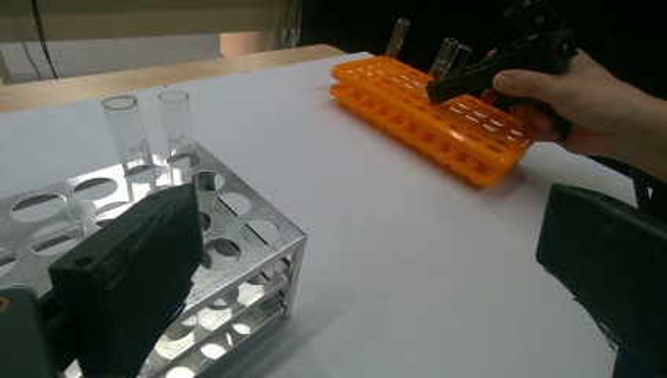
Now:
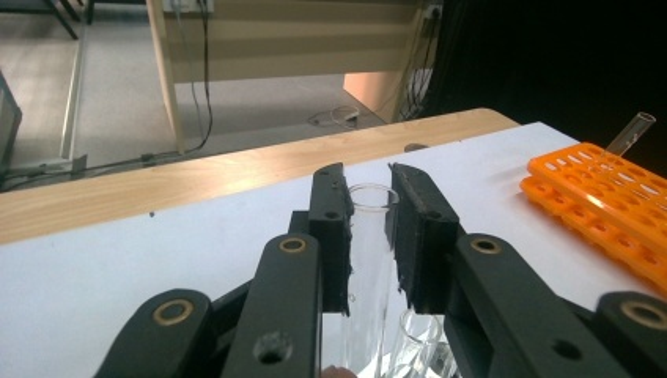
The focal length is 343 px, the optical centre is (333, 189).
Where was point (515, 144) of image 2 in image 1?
hidden
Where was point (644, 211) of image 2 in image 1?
[407, 95]
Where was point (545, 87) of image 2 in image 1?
hidden
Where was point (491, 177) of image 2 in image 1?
[311, 89]
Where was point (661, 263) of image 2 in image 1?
[420, 132]
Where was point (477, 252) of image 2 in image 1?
on the gripper
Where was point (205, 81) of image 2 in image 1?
[41, 41]
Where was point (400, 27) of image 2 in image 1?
out of view
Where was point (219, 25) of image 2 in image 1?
out of view
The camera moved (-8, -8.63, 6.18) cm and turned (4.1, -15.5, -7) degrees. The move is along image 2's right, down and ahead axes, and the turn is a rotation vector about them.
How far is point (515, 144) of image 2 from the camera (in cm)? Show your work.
In image 1: hidden, so can't triangulate
Depth by eye: about 49.7 cm
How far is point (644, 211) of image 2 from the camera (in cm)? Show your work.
In image 1: (407, 95)
Lens distortion: small
Corrected for the turn = (407, 95) rotated by (-4.1, 15.5, 7) degrees = (521, 129)
Disparity in x = 521 - 644 = -123 px
Pixels from centre = 521 - 333 = 188 px
Depth = (focal length * move right - pixels from centre * move ahead) / disparity = (343 * (-8) - 188 * 6.18) / (-123) = (-2744 - 1161.84) / (-123) = -3905.84 / (-123) = 31.8 cm
